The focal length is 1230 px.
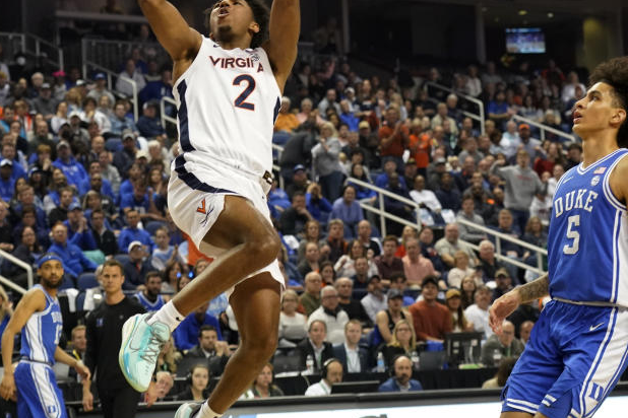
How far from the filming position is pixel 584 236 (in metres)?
5.45

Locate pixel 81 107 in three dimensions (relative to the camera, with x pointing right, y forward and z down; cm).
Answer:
(-355, 1876, -156)

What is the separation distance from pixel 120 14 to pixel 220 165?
21315 millimetres

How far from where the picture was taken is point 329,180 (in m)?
17.6

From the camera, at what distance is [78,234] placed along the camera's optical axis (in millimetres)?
14636

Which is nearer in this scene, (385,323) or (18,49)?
(385,323)

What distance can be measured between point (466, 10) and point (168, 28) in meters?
26.2

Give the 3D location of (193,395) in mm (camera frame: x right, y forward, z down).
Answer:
(-1065, 10943, 1649)

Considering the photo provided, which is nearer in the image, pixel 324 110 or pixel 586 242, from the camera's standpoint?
pixel 586 242

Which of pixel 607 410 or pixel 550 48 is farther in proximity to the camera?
pixel 550 48

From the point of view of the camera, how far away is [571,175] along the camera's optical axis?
5.70 metres

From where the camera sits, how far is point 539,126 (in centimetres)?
2344

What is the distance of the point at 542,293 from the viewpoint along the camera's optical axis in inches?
233

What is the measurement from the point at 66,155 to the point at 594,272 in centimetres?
1171

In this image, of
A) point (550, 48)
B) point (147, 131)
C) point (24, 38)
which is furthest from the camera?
point (550, 48)

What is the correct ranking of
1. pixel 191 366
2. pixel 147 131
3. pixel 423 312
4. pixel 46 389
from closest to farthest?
pixel 46 389
pixel 191 366
pixel 423 312
pixel 147 131

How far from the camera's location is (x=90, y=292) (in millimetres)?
13436

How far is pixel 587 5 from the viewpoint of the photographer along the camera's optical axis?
32.0 meters

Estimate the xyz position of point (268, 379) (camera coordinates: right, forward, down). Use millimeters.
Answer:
(-422, 11549, 1597)

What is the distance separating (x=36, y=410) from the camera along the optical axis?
9.81m

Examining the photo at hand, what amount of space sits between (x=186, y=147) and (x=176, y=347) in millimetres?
7664

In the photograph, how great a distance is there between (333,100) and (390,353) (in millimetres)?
8790

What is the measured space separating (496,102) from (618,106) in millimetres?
19109
